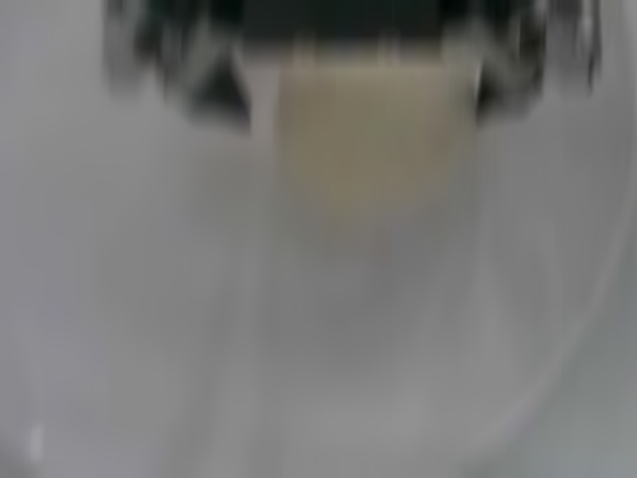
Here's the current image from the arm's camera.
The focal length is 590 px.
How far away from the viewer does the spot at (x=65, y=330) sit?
26.5 centimeters
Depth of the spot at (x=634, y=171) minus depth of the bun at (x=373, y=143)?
-4.1 centimeters
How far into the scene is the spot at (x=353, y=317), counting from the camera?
23.1 centimeters
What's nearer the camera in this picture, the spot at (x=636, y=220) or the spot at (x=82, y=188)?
the spot at (x=636, y=220)
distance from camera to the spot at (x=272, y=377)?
23.6 centimeters
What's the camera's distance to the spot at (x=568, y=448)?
20.9 centimeters
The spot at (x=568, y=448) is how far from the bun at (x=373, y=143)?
14.4 centimeters
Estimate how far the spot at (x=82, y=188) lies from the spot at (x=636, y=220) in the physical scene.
23.2 centimeters
